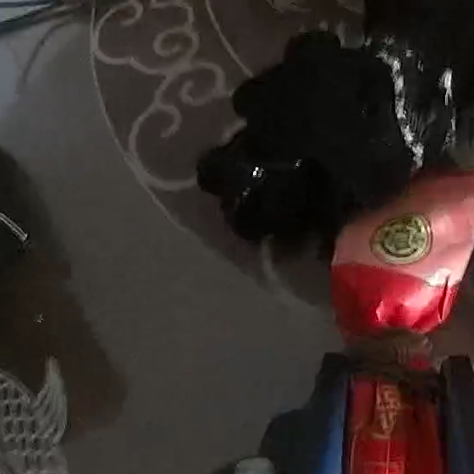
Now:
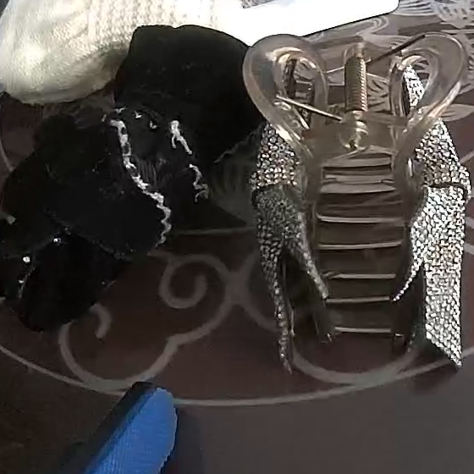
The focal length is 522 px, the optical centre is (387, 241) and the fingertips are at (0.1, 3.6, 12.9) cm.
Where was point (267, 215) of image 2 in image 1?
out of view
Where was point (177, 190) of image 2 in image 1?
[431, 141]
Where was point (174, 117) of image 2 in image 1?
[447, 65]
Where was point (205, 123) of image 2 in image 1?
[468, 82]
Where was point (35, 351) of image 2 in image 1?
[228, 249]
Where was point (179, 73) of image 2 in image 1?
[458, 19]
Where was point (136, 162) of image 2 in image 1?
[408, 112]
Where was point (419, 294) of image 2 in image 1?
out of view
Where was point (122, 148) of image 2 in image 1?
[395, 93]
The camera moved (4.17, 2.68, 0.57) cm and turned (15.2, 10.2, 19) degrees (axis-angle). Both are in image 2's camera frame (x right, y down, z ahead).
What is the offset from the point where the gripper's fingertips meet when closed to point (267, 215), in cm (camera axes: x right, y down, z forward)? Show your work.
Match in image 1: out of view, so can't triangulate
Estimated depth ≈ 11.8 cm
Right of the camera = (x − centre x) × depth ÷ focal length = (267 − 387) × 11.8 ÷ 522 = -2.7 cm
Down from the camera = (y − centre y) × depth ÷ focal length = (215 − 241) × 11.8 ÷ 522 = -0.6 cm
Offset = (right, down, depth) − fingertips = (-2.7, -0.6, 11.8) − (0.1, 3.6, 12.9) = (-2.8, -4.2, -1.1) cm
Between the fingers? no
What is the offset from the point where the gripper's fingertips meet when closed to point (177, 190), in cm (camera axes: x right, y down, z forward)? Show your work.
Match in image 1: (431, 141)
Lens distortion: too large to triangulate
Estimated depth ≈ 13.3 cm
Right of the camera ≈ -5.7 cm
Down from the camera ≈ -1.4 cm
Offset = (right, down, depth) − fingertips = (-5.7, -1.4, 13.3) − (0.1, 3.6, 12.9) = (-5.8, -5.0, 0.4) cm
Between the fingers? no
